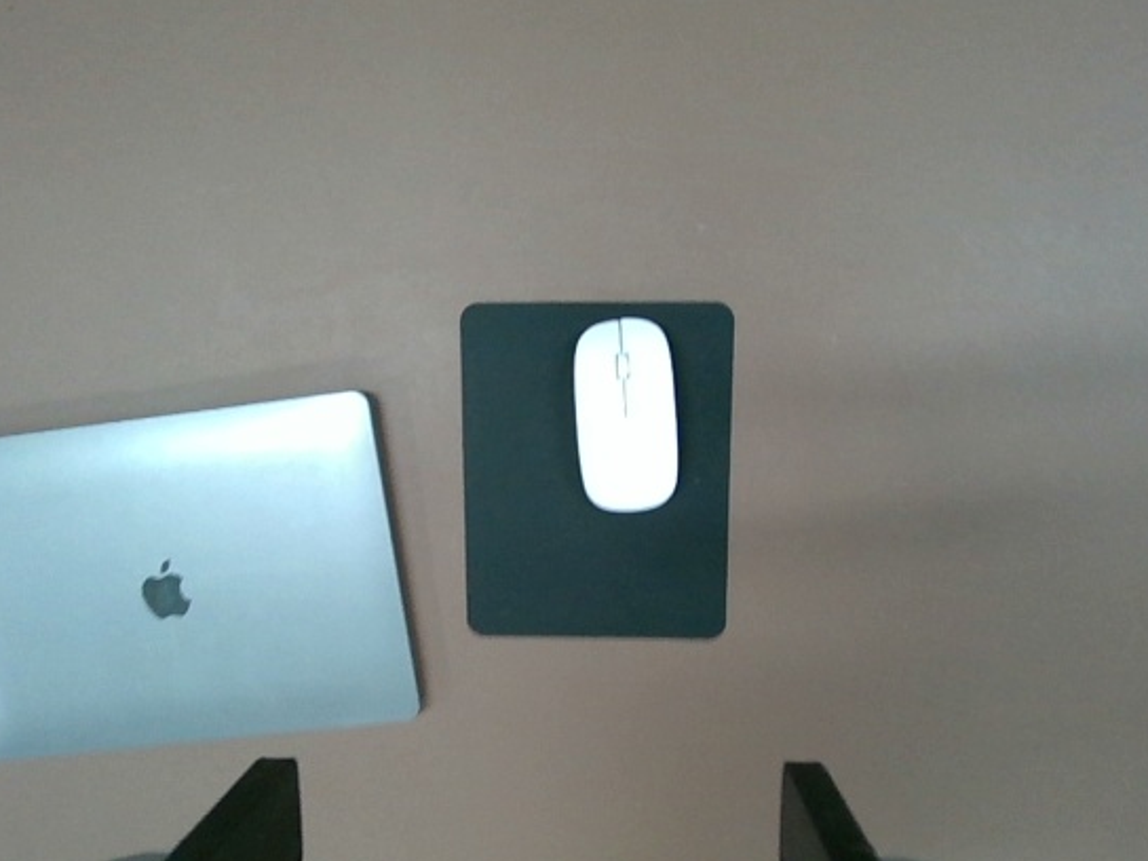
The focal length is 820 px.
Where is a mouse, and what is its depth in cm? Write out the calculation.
Position in the image: (623, 359)
Opposite edges: (620, 317), (631, 511)
Span in pixels = √((631 - 620)² + (511 - 317)²) = 194 px
True span ≈ 11.5 cm
Depth = focal length × true span / span in pixels = 820 × 11.5 / 194 = 48.6 cm
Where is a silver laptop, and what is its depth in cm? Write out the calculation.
Position in the image: (174, 579)
Opposite edges: (141, 421), (182, 741)
Span in pixels = √((182 - 141)² + (741 - 421)²) = 323 px
True span ≈ 21.1 cm
Depth = focal length × true span / span in pixels = 820 × 21.1 / 323 = 53.6 cm
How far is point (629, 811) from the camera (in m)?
0.54
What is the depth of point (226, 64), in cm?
47.5
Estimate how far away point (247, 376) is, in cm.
50.3
